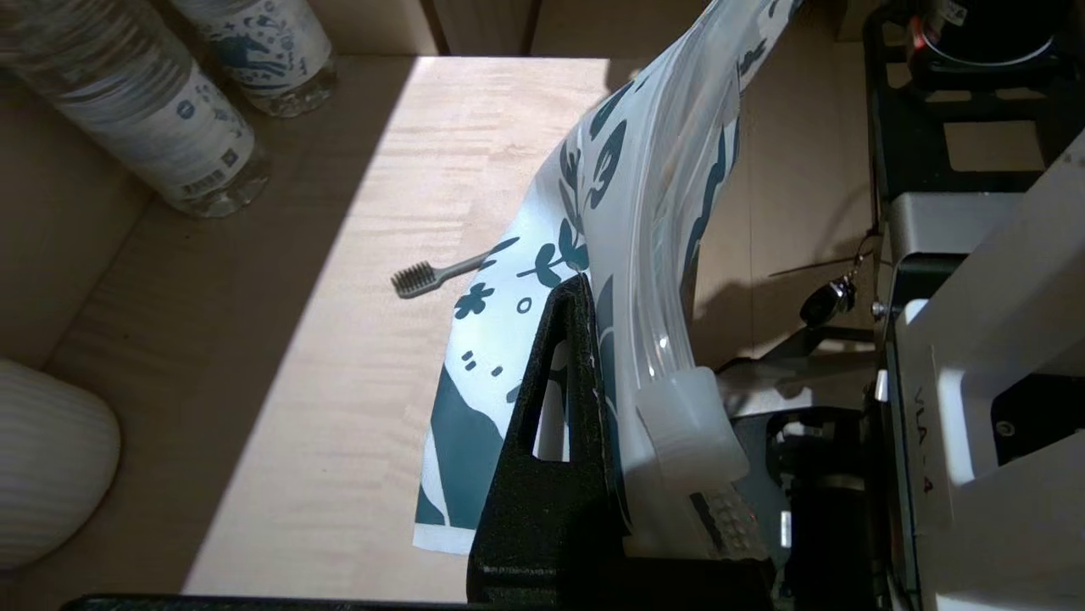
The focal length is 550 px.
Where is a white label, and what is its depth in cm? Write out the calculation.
Pixel: (182, 147)
Edges: (127, 164), (202, 74)
Span in pixels = sqrt((202 - 127)^2 + (164 - 74)^2) = 117 px
True span ≈ 6.5 cm
Depth = focal length * true span / span in pixels = 550 * 6.5 / 117 = 30.6 cm
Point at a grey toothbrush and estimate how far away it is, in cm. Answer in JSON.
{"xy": [420, 278], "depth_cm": 30.3}
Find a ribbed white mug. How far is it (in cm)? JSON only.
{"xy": [58, 423], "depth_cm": 25.5}
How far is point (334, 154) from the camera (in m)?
0.37
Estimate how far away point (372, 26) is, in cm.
39.2
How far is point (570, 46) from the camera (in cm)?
173.4
